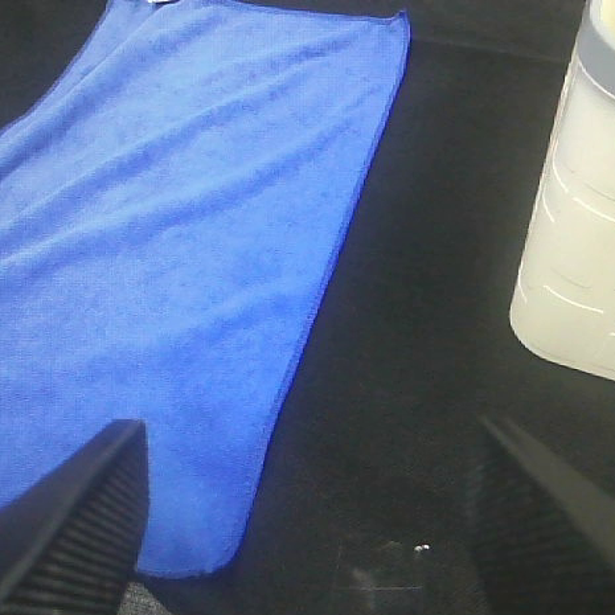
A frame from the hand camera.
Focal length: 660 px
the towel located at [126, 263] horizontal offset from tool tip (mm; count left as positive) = 118
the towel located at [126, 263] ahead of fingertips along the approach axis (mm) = 336
